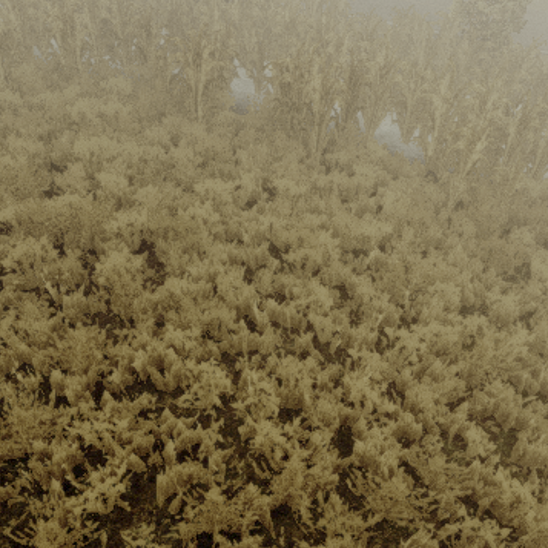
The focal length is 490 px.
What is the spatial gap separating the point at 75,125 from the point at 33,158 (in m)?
1.17

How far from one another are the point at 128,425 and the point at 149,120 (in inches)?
278

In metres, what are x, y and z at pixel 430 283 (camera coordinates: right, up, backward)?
(2.18, -0.13, -6.76)

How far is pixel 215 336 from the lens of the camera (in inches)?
237

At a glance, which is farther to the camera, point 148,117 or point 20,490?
point 148,117

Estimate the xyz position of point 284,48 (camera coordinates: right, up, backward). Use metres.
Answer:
(0.29, 5.76, -12.65)

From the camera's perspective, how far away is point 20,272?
621 centimetres

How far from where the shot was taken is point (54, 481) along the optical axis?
4.33 m

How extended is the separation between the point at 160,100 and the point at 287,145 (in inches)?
116

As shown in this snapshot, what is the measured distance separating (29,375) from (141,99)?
6.39 m

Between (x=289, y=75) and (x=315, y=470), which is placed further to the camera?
(x=289, y=75)

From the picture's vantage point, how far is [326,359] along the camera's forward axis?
5.94 m

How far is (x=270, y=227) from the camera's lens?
7956 mm

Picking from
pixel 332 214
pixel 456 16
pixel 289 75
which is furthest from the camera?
pixel 456 16

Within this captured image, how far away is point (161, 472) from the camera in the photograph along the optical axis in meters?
4.32

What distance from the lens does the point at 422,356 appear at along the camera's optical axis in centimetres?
585

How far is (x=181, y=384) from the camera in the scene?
544 centimetres

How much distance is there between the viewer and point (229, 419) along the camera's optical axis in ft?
17.1

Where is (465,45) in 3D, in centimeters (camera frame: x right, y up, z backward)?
(478, 568, -1219)

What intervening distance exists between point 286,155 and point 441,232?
10.8ft

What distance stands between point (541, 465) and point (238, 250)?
4434mm

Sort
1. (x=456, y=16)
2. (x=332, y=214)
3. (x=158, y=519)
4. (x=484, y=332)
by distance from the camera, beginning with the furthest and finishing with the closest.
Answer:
(x=456, y=16) > (x=332, y=214) > (x=484, y=332) > (x=158, y=519)

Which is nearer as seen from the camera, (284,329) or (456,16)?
(284,329)
